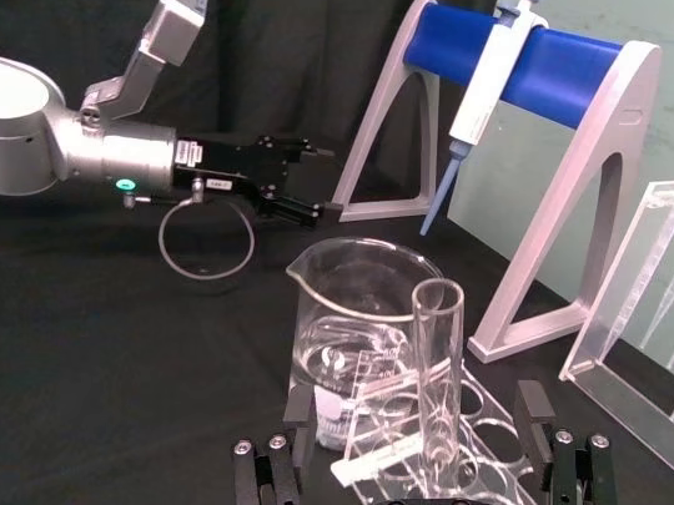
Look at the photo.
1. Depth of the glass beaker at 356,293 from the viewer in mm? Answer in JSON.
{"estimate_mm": 361}
